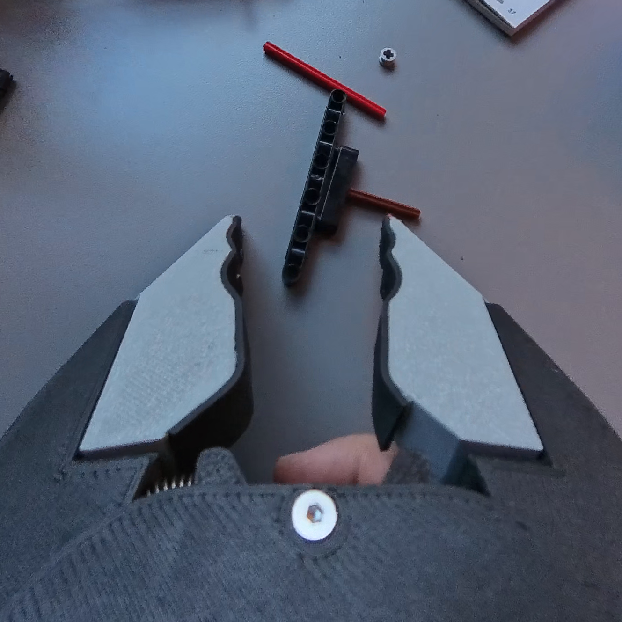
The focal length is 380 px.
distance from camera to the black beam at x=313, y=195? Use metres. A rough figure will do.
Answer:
Depth: 0.15 m.
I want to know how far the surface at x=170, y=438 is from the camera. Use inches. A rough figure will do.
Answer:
It's roughly 3 in from the lens.
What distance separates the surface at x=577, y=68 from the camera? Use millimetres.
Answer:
The camera is 167 mm from the surface at x=577, y=68.
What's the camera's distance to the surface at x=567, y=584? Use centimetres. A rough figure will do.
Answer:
The surface at x=567, y=584 sits about 5 cm away.
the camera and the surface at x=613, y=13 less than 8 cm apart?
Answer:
No.
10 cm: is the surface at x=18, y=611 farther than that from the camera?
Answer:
No.
